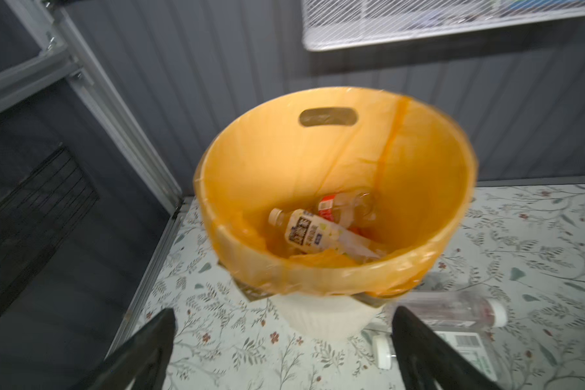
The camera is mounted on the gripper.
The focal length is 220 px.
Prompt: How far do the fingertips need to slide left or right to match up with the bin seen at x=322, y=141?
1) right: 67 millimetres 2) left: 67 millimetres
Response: 1) right: 67 millimetres

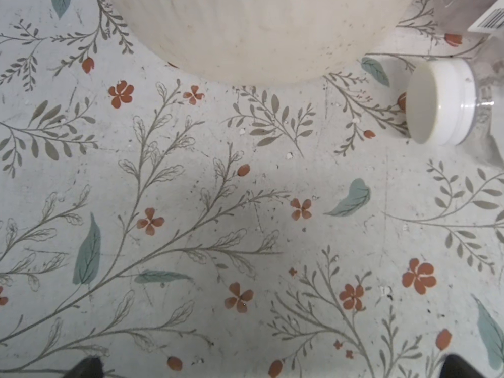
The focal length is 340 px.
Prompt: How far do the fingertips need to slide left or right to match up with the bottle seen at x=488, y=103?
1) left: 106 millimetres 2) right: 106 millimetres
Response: 2) right: 106 millimetres

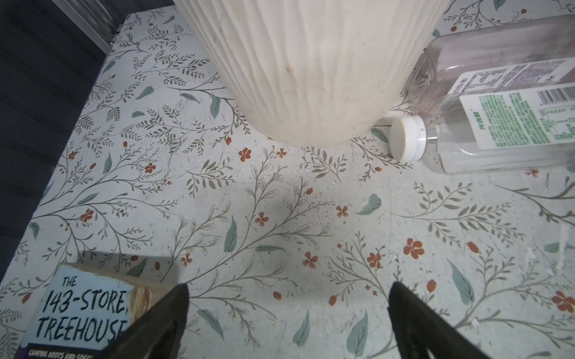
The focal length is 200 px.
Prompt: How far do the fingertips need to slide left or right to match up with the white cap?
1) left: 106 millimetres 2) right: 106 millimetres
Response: 2) right: 106 millimetres

